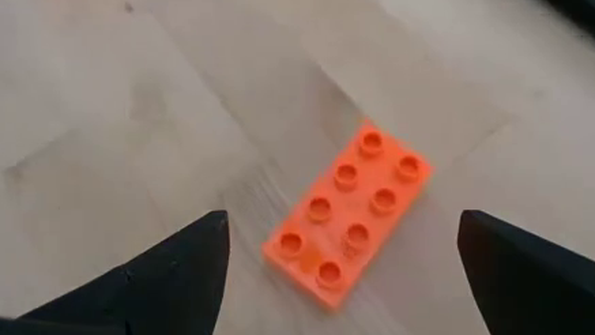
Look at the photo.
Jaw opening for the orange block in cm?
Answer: around 3.1 cm
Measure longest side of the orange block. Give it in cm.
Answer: around 6.2 cm
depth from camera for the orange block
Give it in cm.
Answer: around 14.7 cm
